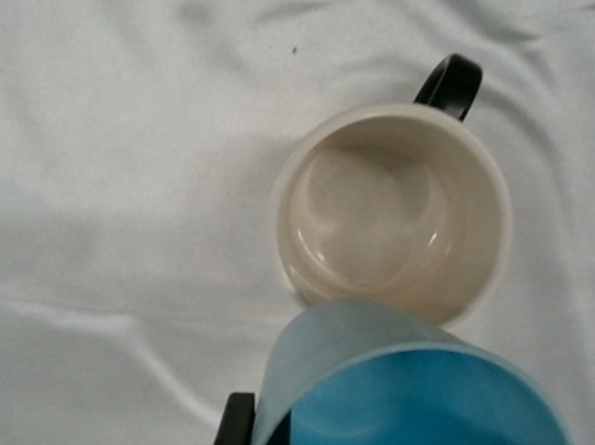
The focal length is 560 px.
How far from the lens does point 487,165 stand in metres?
0.214

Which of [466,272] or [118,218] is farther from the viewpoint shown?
[118,218]

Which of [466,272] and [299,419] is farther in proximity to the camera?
[466,272]

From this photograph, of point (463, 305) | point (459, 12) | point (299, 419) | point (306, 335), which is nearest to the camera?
point (306, 335)

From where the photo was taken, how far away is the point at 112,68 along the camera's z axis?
0.294 m

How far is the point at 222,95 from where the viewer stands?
294 mm

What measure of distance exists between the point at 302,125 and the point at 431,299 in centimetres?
11.1

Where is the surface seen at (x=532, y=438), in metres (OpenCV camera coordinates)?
(0.066, 0.060, 0.154)

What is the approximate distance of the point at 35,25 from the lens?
0.294 m

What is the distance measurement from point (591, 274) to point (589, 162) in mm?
60

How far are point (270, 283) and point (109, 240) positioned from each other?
91 millimetres

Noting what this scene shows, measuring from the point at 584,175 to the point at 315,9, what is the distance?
165mm

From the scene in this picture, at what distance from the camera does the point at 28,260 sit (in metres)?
0.303

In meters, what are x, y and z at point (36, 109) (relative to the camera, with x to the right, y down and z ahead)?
(-0.140, -0.060, 0.297)

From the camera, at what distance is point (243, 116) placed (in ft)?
0.966

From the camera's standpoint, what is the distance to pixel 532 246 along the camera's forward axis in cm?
29.6

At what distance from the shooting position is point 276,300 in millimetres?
301

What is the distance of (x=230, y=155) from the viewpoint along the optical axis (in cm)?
29.6

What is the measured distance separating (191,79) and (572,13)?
0.655 feet

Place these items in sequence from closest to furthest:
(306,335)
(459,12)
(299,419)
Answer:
(306,335)
(299,419)
(459,12)

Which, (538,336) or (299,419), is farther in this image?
(538,336)

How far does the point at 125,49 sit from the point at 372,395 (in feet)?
0.704

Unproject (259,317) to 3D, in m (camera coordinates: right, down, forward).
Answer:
(-0.021, 0.052, 0.303)
